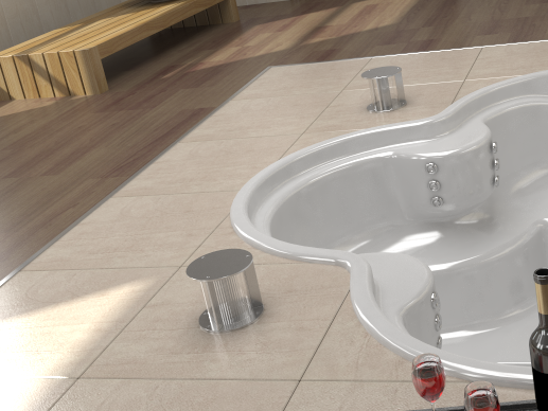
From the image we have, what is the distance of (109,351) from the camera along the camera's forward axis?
2.13m

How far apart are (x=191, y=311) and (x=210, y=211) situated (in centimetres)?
62

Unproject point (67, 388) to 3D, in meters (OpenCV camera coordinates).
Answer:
(-0.42, 0.38, 2.02)

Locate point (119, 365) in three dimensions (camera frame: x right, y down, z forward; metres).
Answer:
(-0.33, 0.34, 2.06)

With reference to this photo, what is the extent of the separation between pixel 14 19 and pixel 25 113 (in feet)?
3.98

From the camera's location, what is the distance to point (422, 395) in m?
1.52

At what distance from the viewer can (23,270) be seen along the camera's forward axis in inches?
105

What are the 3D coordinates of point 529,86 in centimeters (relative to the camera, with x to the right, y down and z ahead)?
(94, -44, 337)

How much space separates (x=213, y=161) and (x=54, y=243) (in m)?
0.65

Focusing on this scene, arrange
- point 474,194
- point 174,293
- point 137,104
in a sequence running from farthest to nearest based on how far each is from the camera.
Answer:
point 137,104, point 474,194, point 174,293

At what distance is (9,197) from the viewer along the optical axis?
329 cm

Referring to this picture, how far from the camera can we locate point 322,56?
4.36 meters

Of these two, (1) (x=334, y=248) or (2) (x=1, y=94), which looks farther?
(2) (x=1, y=94)

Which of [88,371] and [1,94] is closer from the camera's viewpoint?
[88,371]

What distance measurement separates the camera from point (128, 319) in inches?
88.7

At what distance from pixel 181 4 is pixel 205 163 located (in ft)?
7.18

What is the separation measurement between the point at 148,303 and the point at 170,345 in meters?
0.24

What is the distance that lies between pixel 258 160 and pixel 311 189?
0.74 ft

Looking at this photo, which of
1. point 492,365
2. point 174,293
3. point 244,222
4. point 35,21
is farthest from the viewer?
point 35,21

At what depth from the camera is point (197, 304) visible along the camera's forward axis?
2249mm

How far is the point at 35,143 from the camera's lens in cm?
389

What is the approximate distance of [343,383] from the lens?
1.81 m

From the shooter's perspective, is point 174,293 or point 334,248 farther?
point 334,248
